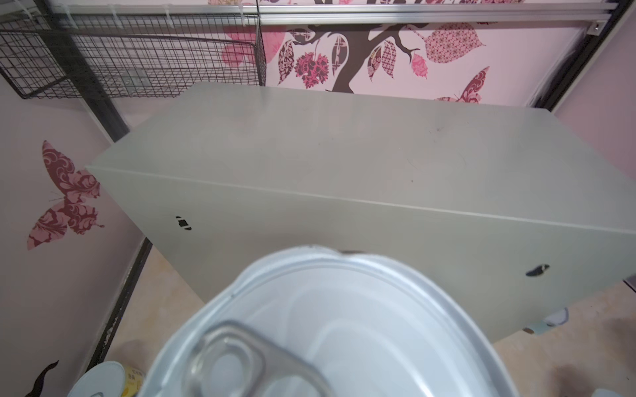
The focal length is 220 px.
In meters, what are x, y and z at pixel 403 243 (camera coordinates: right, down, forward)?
(0.082, 0.052, 0.223)

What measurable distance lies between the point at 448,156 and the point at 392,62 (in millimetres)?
434

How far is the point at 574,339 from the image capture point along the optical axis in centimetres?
43.2

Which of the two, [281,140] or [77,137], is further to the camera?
[77,137]

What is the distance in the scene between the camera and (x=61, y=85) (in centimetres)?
40.1

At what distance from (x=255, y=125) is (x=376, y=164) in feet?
0.499

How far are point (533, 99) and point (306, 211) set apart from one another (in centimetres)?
91.0

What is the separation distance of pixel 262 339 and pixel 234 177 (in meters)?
0.149

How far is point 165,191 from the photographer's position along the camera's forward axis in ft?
0.723

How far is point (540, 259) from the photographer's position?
211 mm

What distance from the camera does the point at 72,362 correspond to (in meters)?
0.411

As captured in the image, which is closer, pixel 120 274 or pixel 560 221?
pixel 560 221

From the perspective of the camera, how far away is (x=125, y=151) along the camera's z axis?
230 mm

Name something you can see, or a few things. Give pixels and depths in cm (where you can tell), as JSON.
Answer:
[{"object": "short can", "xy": [343, 326]}, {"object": "counter", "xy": [343, 154], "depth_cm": 23.5}]

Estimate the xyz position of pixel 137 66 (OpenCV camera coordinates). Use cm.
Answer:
(-40.1, -24.8, 48.1)

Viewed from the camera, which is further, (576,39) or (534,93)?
(534,93)

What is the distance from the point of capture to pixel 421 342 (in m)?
0.088

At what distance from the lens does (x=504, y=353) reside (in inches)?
16.34
